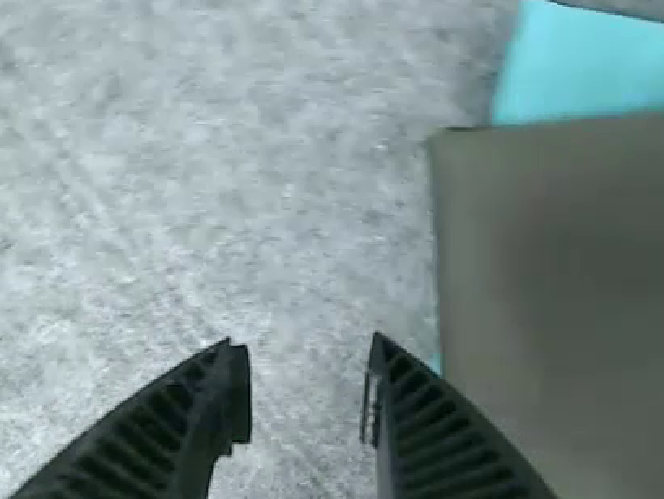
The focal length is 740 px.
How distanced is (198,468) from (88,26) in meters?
0.151

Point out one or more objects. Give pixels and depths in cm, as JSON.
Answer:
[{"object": "folded dark grey shirt", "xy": [637, 374], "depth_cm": 21.9}, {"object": "turquoise shirt", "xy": [603, 54], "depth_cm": 20.2}]

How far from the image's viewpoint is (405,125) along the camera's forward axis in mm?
218

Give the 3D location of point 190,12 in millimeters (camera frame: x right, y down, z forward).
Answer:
(-40, -67, 210)

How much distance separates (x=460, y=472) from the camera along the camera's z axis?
0.323 feet

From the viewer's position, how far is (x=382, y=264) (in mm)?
233

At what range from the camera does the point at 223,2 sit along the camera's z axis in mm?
208

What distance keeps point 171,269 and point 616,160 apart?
0.137m

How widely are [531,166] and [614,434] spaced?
3.30 inches

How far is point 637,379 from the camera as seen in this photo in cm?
21.9

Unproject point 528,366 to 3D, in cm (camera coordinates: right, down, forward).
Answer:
(5.8, 3.5, 22.1)

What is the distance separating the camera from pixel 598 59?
202 mm

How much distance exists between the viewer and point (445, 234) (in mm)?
215

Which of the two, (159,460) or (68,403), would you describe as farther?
(68,403)

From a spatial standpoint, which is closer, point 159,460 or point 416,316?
point 159,460

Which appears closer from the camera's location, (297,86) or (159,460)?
(159,460)

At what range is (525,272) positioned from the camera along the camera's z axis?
0.704ft

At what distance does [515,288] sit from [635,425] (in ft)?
0.177
